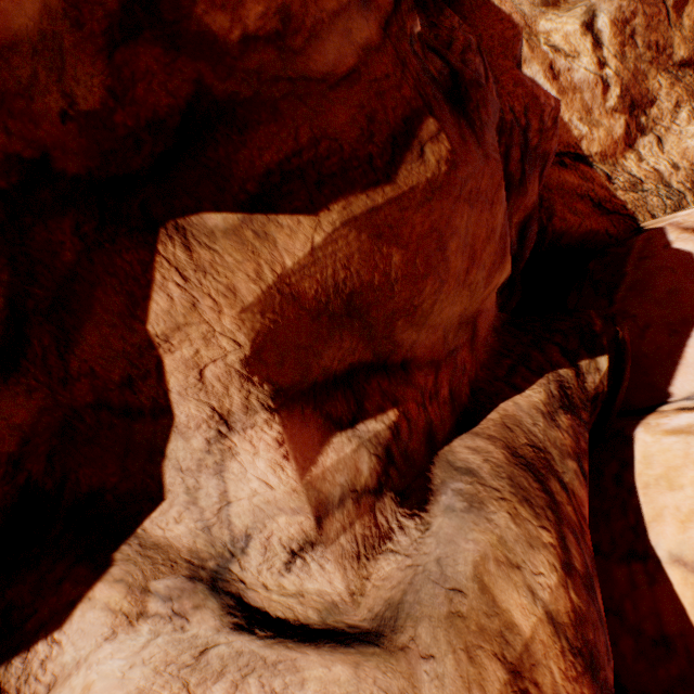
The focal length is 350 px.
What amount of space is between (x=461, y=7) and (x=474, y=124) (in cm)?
461

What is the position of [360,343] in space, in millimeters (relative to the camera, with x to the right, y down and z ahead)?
(107, -30, 2738)

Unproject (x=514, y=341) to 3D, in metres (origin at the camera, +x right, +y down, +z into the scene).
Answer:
(2.13, -0.08, 4.41)

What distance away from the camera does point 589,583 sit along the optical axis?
2.10 m

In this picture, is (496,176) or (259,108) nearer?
(259,108)

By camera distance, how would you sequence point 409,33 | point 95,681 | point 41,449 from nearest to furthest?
point 95,681 → point 41,449 → point 409,33

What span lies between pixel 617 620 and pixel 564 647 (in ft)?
8.81

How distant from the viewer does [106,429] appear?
2428 millimetres

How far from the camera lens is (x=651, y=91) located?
32.2 ft

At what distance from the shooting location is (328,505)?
2.18 metres

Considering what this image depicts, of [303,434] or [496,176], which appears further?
[496,176]

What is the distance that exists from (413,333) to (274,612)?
2253 millimetres

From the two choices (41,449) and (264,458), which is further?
(41,449)

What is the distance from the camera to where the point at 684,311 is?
6301mm

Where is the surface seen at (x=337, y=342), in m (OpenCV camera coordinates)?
(-0.07, -0.04, 2.54)

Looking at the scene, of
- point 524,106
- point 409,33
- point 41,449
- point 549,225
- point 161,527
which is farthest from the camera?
point 549,225

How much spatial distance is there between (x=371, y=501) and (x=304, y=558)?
564 millimetres

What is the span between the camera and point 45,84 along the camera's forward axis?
2051 millimetres

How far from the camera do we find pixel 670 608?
10.4 ft

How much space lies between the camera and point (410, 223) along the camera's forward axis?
281cm

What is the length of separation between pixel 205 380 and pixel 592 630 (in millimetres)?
2646

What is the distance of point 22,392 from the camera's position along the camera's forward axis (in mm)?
2418

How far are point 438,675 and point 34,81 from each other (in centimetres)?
373
